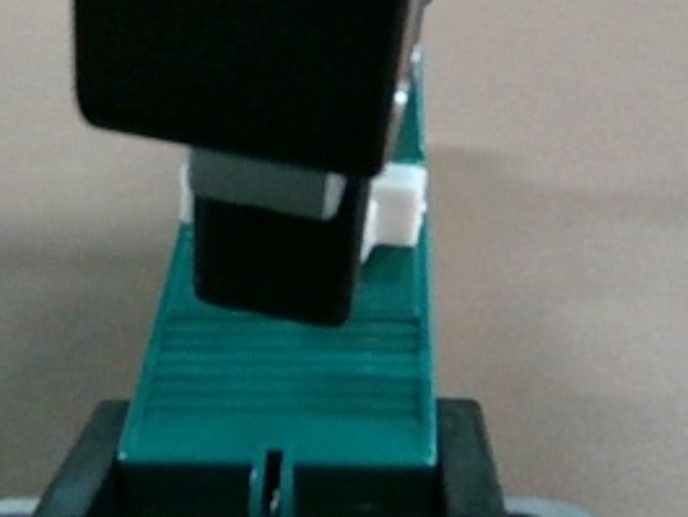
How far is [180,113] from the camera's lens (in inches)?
4.10

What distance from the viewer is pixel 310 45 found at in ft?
0.318

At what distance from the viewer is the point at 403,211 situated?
157 millimetres

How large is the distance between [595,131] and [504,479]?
0.110 m

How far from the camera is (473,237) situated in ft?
0.720

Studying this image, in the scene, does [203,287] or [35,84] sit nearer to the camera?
[203,287]

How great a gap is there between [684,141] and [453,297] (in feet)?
0.267

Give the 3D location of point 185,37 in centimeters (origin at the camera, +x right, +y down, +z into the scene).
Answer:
(-1.6, -2.2, 9.9)

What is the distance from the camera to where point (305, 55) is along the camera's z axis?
98 millimetres

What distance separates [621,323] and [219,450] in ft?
0.301

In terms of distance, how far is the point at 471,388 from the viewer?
0.187 meters

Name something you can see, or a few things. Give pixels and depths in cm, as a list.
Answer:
- load switch (294,375): 14.9 cm

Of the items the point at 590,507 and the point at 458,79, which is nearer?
the point at 590,507

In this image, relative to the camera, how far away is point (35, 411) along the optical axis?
18.6cm

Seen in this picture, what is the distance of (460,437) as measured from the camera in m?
0.150

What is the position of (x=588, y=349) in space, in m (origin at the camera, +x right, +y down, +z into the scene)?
(0.046, 0.017, 0.192)

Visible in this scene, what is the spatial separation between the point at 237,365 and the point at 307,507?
0.075 ft

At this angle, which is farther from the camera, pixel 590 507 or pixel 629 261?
pixel 629 261
